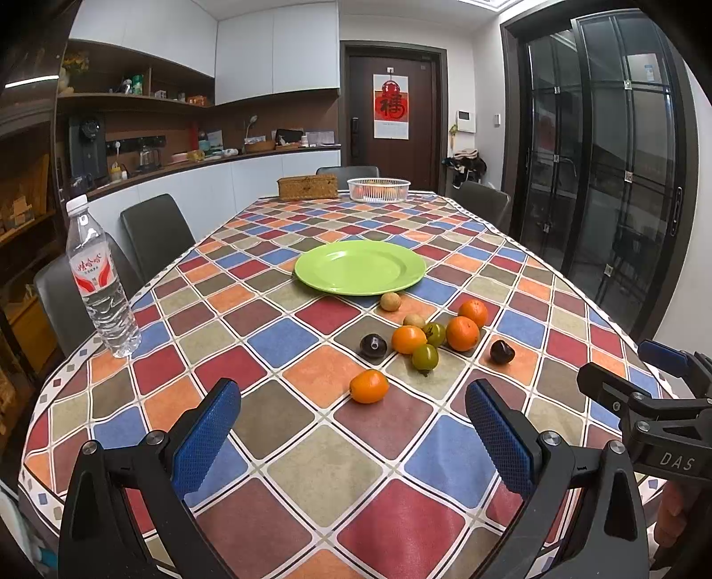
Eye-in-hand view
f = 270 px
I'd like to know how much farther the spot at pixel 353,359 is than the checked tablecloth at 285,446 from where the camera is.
Roughly 9.1 cm farther from the camera.

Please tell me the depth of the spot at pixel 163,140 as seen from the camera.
Roughly 140.2 cm.

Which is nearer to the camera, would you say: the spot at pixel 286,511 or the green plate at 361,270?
Pretty sure it's the spot at pixel 286,511.

